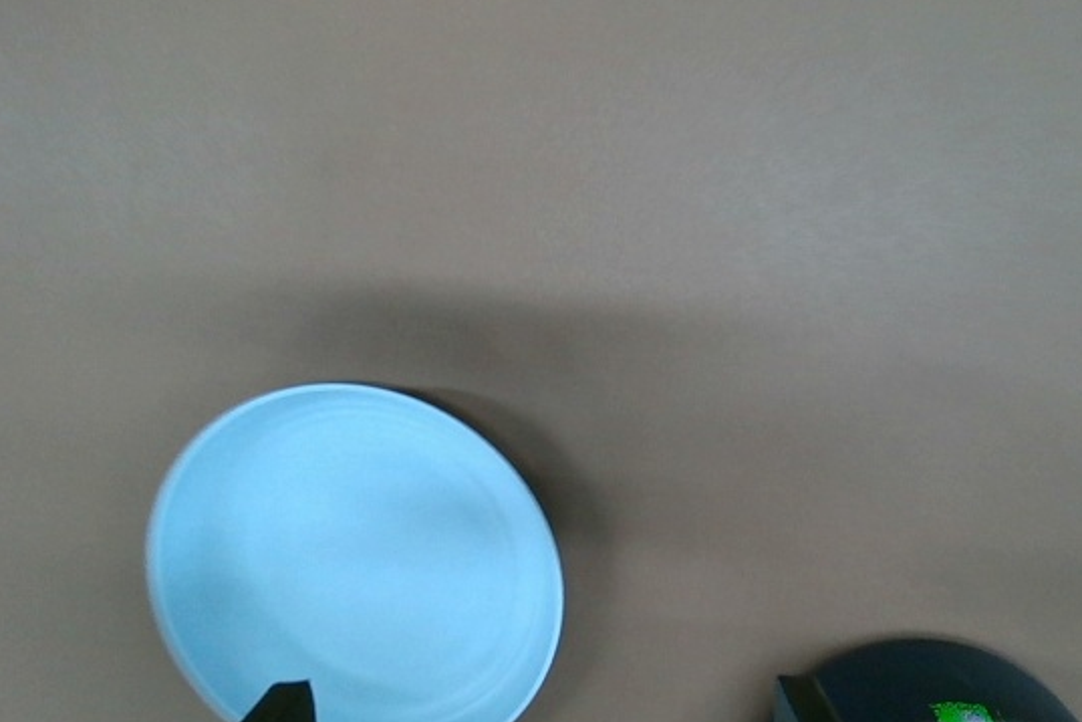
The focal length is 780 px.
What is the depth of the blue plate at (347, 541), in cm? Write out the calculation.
Actual size ~ 19.4 cm
Edge pixels: (164, 482), (546, 669)
Size in pixels = sqrt((546 - 164)**2 + (669 - 482)**2) = 425 px
Depth = focal length * actual size / size in pixels = 780 * 19.4 / 425 = 35.6 cm
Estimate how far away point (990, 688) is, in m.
0.319
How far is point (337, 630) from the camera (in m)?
0.386
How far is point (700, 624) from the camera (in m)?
0.366
